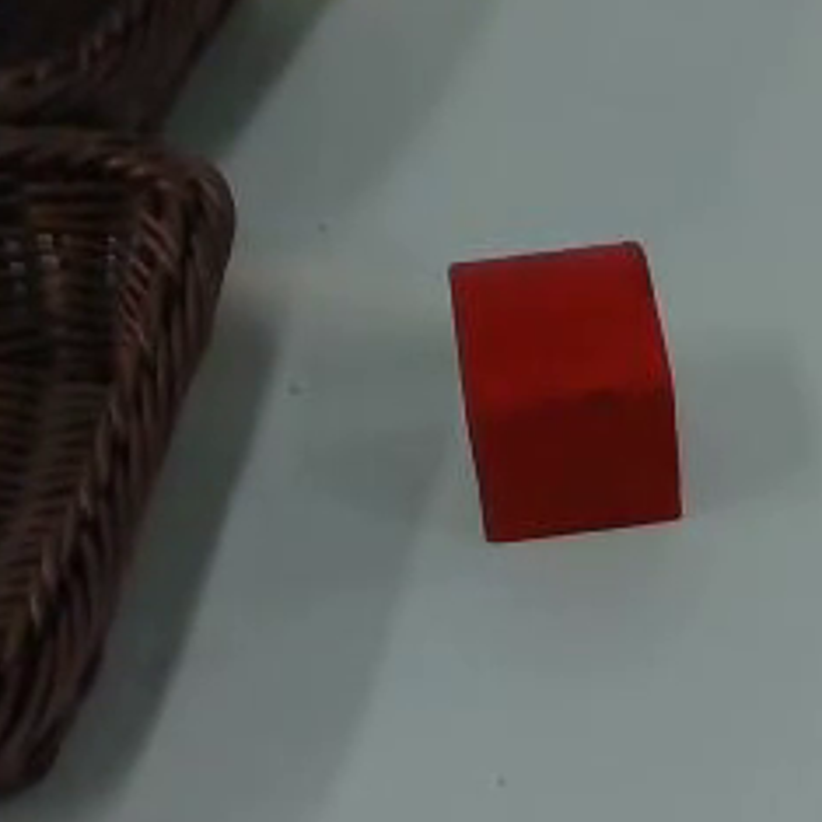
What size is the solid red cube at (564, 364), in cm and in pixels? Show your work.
Actual size ≈ 6.6 cm
Edges: (551, 256), (585, 530)
Size in the image = √((585 − 551)² + (530 − 256)²) = 276 px
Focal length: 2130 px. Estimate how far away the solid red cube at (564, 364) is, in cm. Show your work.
Distance = focal length × actual size ÷ size in the image = 2130 × 6.6 ÷ 276 = 50.9 cm
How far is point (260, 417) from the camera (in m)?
0.55
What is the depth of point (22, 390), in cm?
54.2
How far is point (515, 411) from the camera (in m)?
0.48
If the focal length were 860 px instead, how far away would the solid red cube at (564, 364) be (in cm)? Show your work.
Distance = focal length × actual size ÷ size in the image = 860 × 6.6 ÷ 276 = 20.6 cm
